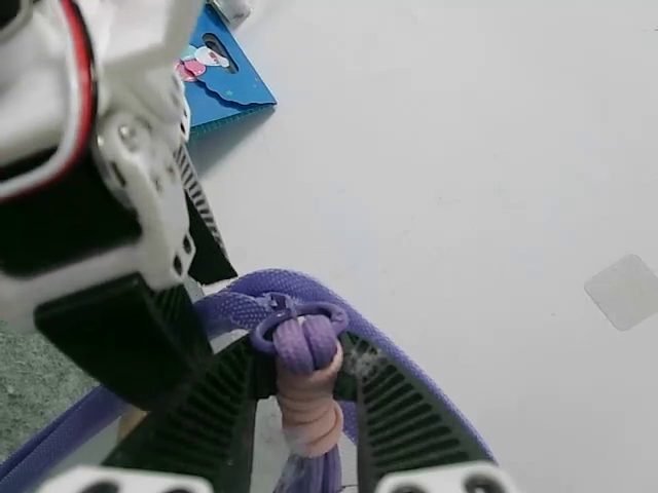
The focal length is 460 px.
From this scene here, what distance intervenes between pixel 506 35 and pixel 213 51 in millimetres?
346

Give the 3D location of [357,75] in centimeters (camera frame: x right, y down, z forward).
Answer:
(2.1, -20.5, 55.3)

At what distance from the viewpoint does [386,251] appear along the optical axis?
51.4cm

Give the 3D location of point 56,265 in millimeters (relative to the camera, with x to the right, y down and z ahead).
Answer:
(-61, 4, 100)

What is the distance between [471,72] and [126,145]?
496mm

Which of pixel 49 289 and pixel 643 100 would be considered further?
pixel 643 100

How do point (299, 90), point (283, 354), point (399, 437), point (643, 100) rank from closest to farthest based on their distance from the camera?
point (399, 437), point (283, 354), point (643, 100), point (299, 90)

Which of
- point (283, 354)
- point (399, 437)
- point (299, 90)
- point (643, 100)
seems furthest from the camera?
point (299, 90)

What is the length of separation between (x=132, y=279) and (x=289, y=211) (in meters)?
0.45

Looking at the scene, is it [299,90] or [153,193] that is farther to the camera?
[299,90]

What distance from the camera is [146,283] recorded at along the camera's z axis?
10.9 centimetres

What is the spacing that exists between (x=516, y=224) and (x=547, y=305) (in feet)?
0.28

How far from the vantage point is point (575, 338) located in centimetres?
44.9

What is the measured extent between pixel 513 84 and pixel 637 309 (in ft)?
0.85

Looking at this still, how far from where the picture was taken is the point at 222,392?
0.10 metres

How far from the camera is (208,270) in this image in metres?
0.17

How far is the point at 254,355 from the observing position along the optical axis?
11.3 centimetres

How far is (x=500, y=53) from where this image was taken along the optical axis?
0.51 m

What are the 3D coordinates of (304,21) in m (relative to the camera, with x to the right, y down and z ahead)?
(-0.044, -0.283, 0.582)

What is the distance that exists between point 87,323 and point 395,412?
0.07 metres

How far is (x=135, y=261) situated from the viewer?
105 millimetres

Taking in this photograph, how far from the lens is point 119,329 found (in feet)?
0.36

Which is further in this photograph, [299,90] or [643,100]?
[299,90]
